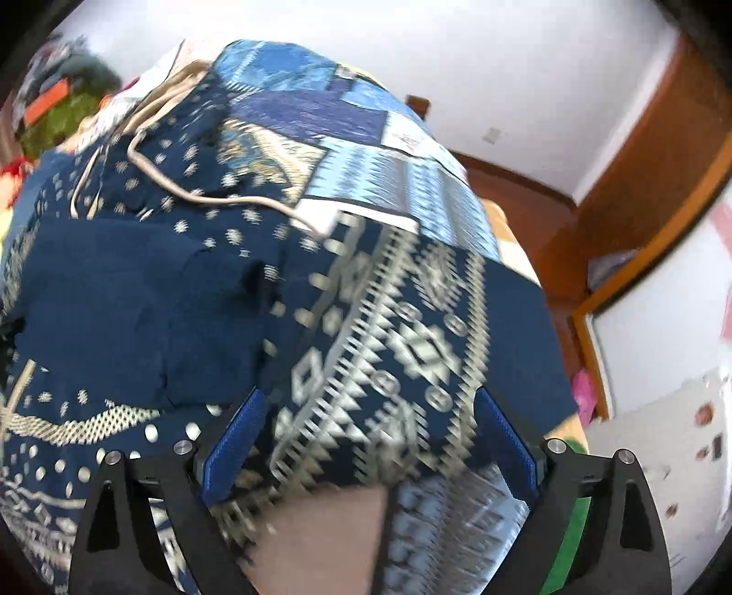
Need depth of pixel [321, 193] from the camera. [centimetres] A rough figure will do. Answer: 21 cm.
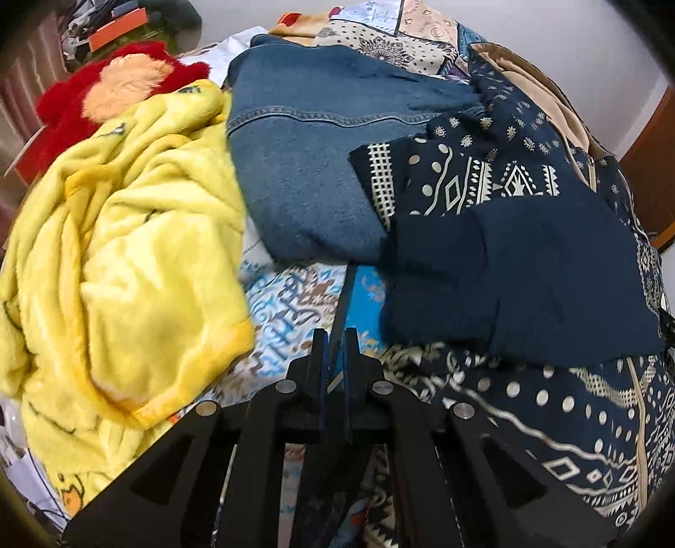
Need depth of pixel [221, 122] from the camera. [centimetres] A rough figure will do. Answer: 22 cm.
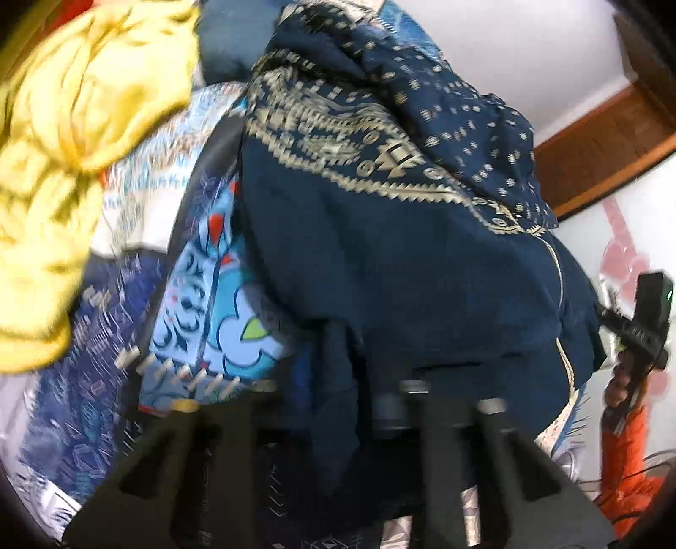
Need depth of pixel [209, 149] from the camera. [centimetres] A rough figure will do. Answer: 17 cm.
